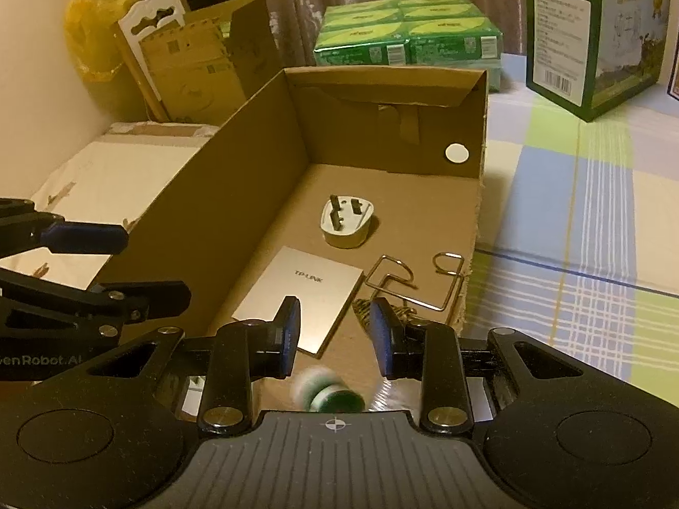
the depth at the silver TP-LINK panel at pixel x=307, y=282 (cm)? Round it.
33

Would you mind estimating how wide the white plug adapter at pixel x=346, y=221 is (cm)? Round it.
5

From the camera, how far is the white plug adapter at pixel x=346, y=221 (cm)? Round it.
35

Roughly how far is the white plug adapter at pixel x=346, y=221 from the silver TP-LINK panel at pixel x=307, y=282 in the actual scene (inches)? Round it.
3

